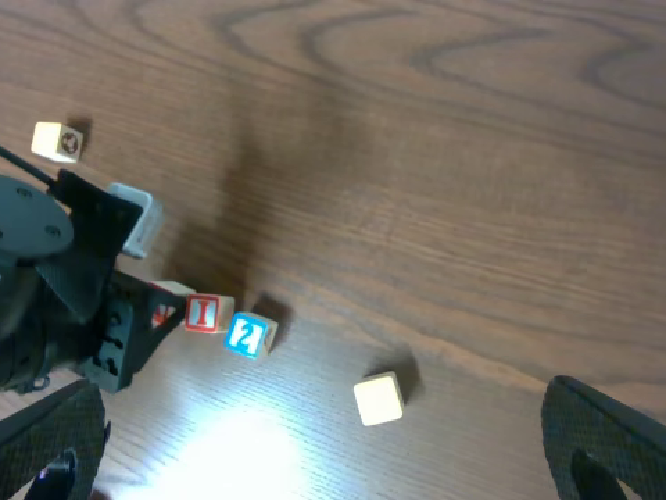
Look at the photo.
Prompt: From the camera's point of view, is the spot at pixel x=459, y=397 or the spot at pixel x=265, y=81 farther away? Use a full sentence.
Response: Of the spot at pixel x=265, y=81 and the spot at pixel x=459, y=397, the more distant from the viewpoint is the spot at pixel x=265, y=81.

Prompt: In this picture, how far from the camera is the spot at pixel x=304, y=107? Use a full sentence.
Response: From the viewpoint of this photo, the spot at pixel x=304, y=107 is 407 mm away.

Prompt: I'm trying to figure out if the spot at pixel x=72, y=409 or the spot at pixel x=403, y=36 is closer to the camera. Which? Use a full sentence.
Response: Between the spot at pixel x=403, y=36 and the spot at pixel x=72, y=409, the nearer to the camera turns out to be the spot at pixel x=72, y=409.

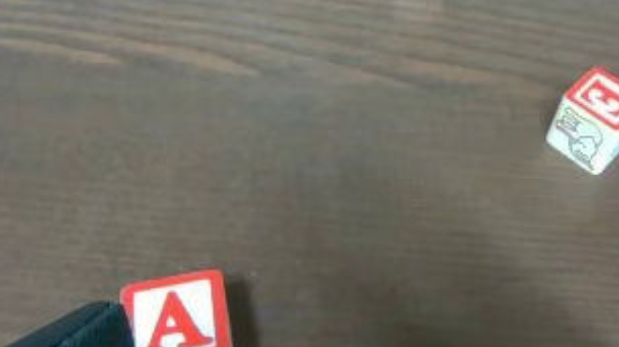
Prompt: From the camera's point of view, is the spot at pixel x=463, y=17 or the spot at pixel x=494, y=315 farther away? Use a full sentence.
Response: Of the spot at pixel x=494, y=315 and the spot at pixel x=463, y=17, the more distant from the viewpoint is the spot at pixel x=463, y=17.

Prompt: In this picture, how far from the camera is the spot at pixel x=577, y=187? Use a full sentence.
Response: From the viewpoint of this photo, the spot at pixel x=577, y=187 is 279 mm away.

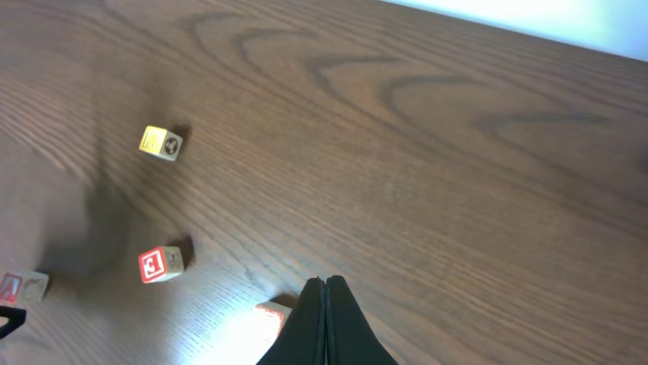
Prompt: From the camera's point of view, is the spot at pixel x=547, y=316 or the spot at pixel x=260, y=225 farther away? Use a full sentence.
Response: Of the spot at pixel x=260, y=225 and the spot at pixel x=547, y=316, the more distant from the viewpoint is the spot at pixel x=260, y=225.

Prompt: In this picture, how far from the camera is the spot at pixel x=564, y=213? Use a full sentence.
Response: From the viewpoint of this photo, the spot at pixel x=564, y=213 is 289 mm away.

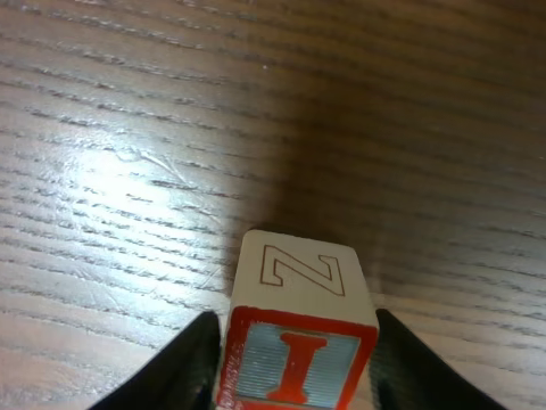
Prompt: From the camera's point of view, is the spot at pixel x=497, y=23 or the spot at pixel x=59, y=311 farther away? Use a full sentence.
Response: Of the spot at pixel x=59, y=311 and the spot at pixel x=497, y=23, the more distant from the viewpoint is the spot at pixel x=59, y=311.

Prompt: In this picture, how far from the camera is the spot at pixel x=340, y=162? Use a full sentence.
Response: From the viewpoint of this photo, the spot at pixel x=340, y=162 is 89 mm away.

